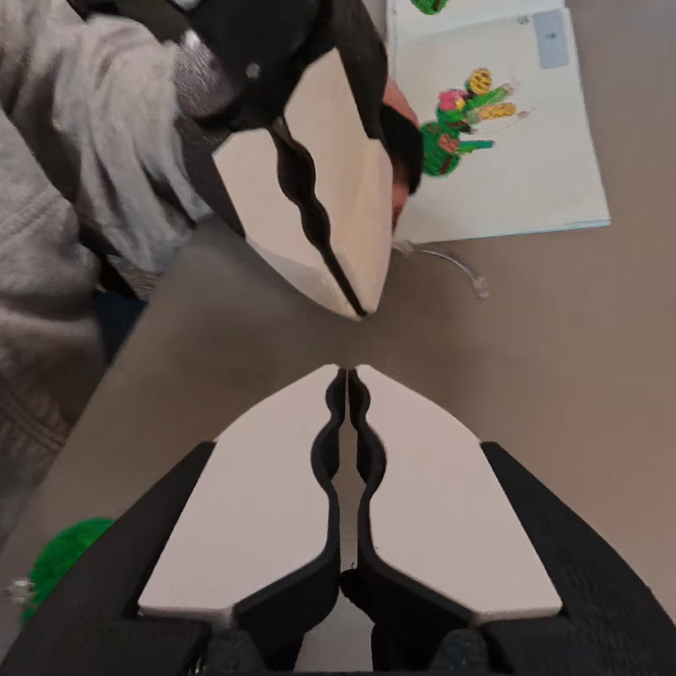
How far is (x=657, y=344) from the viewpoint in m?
0.213

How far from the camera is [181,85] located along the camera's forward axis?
0.209 meters

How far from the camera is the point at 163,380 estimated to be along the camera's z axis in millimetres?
267

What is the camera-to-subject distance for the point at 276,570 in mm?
65

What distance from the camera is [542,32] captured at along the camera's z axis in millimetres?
338

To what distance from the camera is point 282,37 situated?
185 millimetres

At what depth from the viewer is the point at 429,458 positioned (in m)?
0.088

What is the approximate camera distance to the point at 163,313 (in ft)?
0.961

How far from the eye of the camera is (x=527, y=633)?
5.5 cm

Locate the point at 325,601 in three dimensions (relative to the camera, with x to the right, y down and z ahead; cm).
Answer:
(-0.2, 4.5, 6.9)

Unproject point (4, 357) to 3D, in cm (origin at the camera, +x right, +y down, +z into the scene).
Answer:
(-20.6, 1.7, 28.5)
